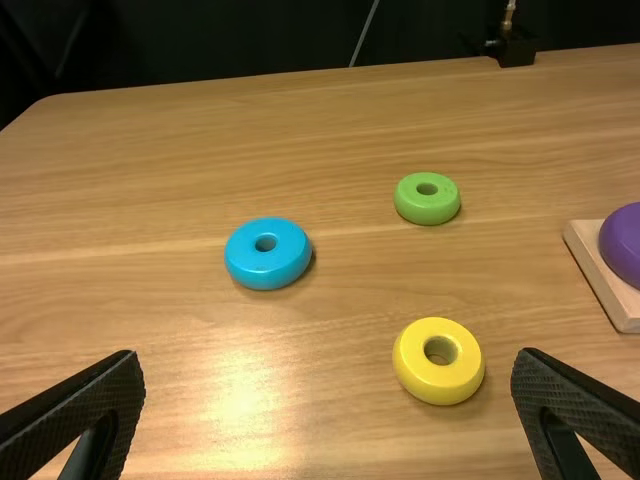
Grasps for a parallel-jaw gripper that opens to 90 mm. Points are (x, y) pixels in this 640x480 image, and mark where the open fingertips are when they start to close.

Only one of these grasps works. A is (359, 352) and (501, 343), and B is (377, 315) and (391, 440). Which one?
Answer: A

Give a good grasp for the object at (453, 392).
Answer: [[376, 348], [500, 390]]

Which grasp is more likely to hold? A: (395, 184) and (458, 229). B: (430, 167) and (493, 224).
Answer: A

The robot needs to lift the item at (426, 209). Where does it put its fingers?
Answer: [[380, 199], [472, 209]]

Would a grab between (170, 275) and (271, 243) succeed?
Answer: No

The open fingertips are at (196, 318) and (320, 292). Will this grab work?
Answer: No

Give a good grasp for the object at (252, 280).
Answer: [[213, 273], [323, 246]]

